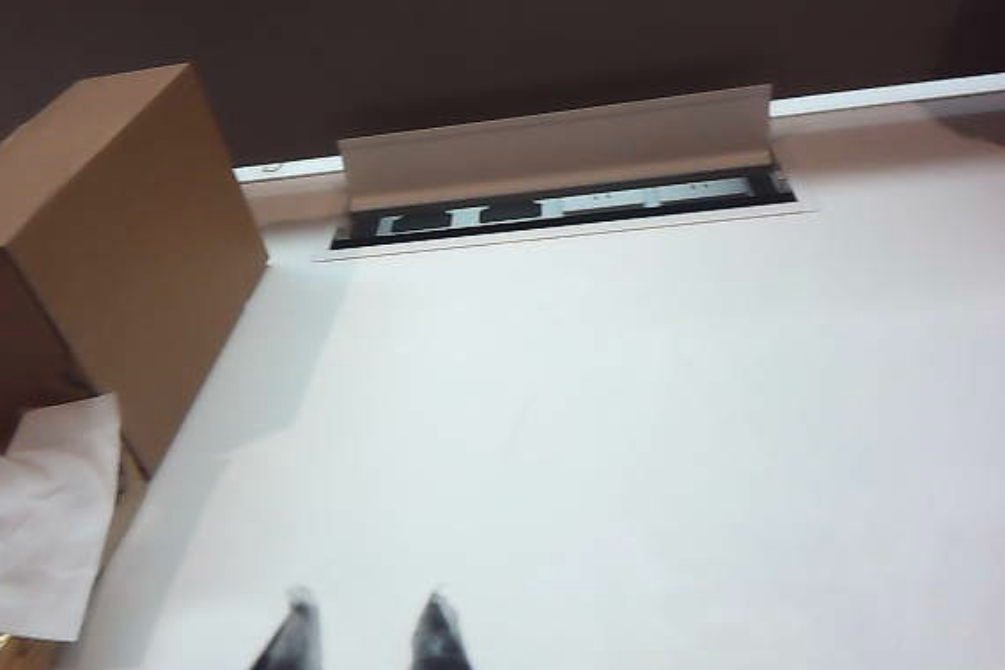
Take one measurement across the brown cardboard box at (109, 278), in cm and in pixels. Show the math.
True span ≈ 19.6 cm
Endpoints: (2, 144), (198, 389)
Span in pixels = √((198 − 2)² + (389 − 144)²) = 314 px
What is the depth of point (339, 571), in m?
0.42
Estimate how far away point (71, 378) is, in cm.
44.6
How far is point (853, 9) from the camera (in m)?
0.66
